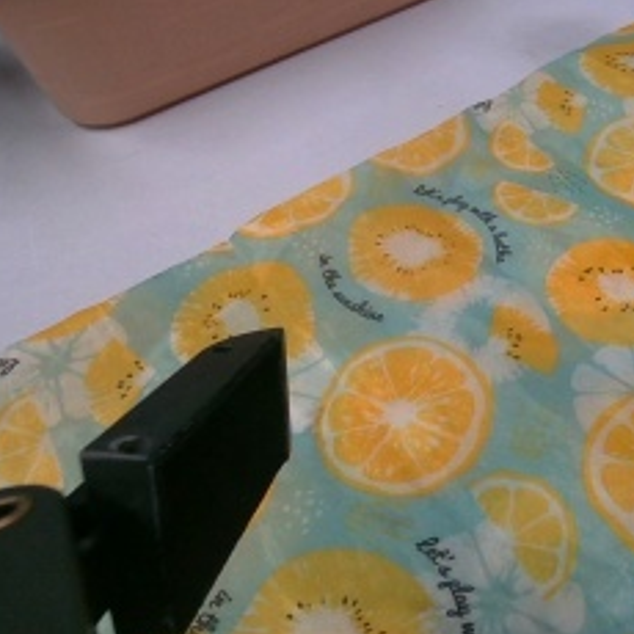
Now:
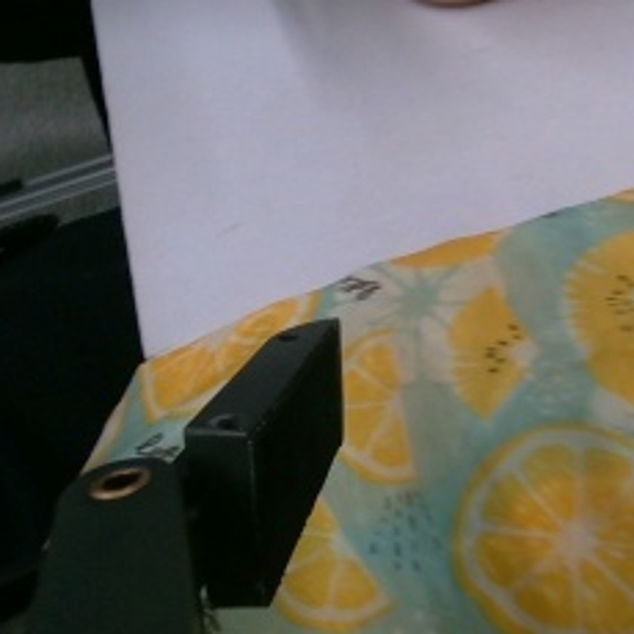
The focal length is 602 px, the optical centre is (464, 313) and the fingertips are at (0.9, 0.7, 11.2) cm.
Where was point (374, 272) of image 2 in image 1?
[14, 351]
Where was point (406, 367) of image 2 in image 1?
[51, 414]
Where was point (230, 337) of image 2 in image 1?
out of view
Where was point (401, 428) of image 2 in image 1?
[53, 459]
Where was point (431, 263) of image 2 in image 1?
[61, 333]
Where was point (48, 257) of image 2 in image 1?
out of view
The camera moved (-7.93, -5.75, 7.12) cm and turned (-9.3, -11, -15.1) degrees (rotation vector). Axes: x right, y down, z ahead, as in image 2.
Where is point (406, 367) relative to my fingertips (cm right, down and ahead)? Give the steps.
Same point in image 1: (51, 414)
Lens distortion: small
Without the rotation = (51, 414) rotated by (9.3, 11, 15.1) degrees = (204, 226)
Shift in x = 204 - 406 = -202 px
Pixels from centre = 204 - 464 = -260 px
Depth = (focal length × move right - pixels from centre × move ahead) / shift = (602 × (-7.93) - (-260) × 7.12) / (-202) = (-4773.86 - (-1851.2)) / (-202) = -2922.66 / (-202) = 14.5 cm
Right of the camera = (x - centre x) × depth / focal length = (406 - 464) × 14.5 / 602 = -1.4 cm
Down from the camera = (y - centre y) × depth / focal length = (367 - 313) × 14.5 / 602 = 1.3 cm
From the fingertips = (right, down, depth) - fingertips = (-1.4, 1.3, 14.5) - (0.9, 0.7, 11.2) = (-2.3, 0.6, 3.3) cm
Would closing now pinch that exact spot? no
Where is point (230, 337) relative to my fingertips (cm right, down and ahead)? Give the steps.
Same point in image 1: out of view, so can't triangulate
Depth by eye ≈ 16.0 cm
Right of the camera = (x - centre x) × depth / focal length = (230 - 464) × 16.0 / 602 = -6.2 cm
Down from the camera = (y - centre y) × depth / focal length = (337 - 313) × 16.0 / 602 = 0.6 cm
From the fingertips = (right, down, depth) - fingertips = (-6.2, 0.6, 16.0) - (0.9, 0.7, 11.2) = (-7.1, -0.1, 4.8) cm
Would closing now pinch that exact spot? no
